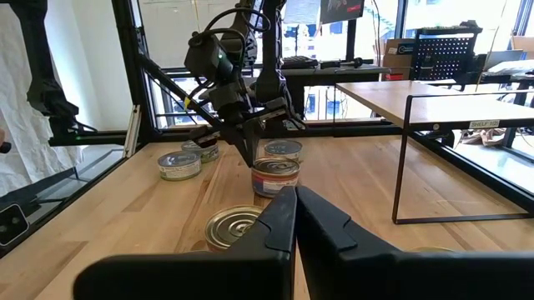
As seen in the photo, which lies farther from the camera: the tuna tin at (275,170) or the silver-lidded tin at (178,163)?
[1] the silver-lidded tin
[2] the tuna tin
1
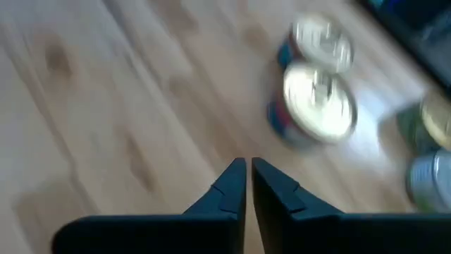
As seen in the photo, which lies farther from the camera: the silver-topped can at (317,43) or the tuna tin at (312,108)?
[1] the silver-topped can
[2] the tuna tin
1
